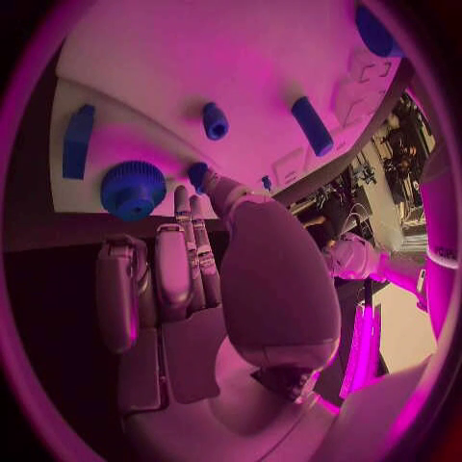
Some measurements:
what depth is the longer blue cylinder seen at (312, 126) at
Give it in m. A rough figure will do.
0.07 meters
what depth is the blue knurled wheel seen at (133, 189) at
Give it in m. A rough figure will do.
0.09 meters
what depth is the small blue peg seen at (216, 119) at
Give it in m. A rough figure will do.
0.06 meters
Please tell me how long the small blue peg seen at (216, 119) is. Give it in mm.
19 millimeters
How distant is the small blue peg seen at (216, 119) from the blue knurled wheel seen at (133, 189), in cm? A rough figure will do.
8 centimeters
